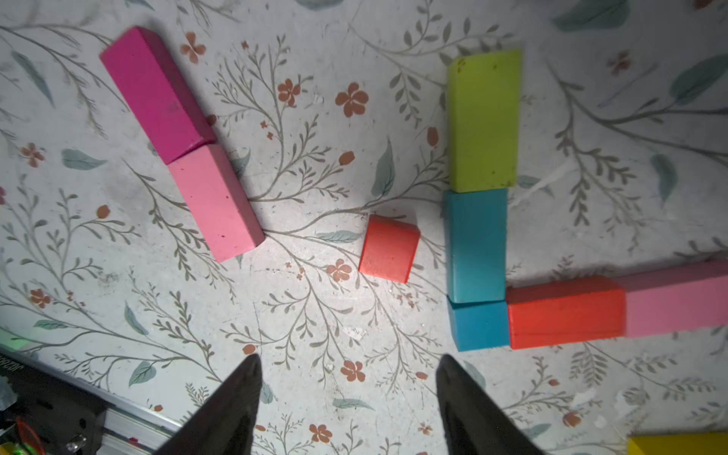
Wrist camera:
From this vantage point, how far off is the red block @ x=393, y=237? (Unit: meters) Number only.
0.142
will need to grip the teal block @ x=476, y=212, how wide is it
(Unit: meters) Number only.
0.031
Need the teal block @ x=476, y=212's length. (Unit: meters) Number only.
0.059
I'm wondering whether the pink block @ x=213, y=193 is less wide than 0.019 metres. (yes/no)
No.
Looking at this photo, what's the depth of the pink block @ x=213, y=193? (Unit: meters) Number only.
0.145
